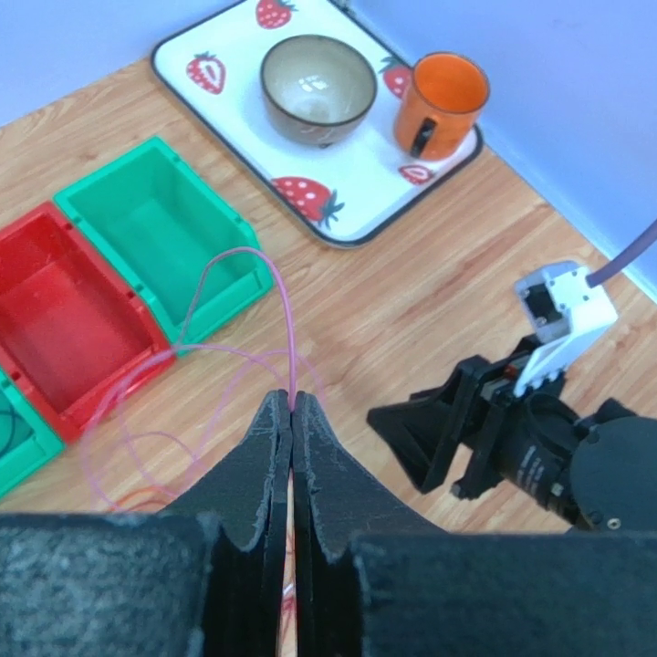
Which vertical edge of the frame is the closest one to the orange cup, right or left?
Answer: right
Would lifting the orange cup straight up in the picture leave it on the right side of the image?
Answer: yes
